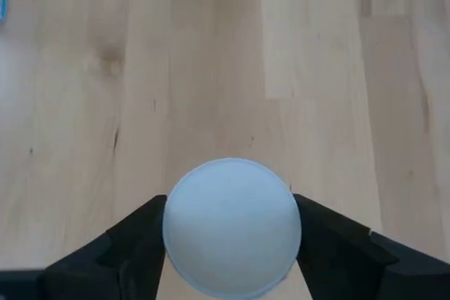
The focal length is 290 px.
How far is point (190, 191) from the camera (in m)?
0.094
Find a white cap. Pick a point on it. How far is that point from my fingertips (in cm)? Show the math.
Where the fingertips would meet: pixel (228, 207), depth: about 10.9 cm
White cap: pixel (176, 221), depth: about 9.1 cm
Ahead = object depth - fingertip depth = 9.1 - 10.9 = -1.8 cm
Right of the fingertips: about -1.8 cm
Down from the fingertips: about 0.2 cm
Total distance = sqrt(ahead^2 + right^2 + down^2) = sqrt((-1.8)^2 + (-1.8)^2 + 0.2^2) = 2.6 cm
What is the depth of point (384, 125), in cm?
25.8
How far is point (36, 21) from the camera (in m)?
0.318
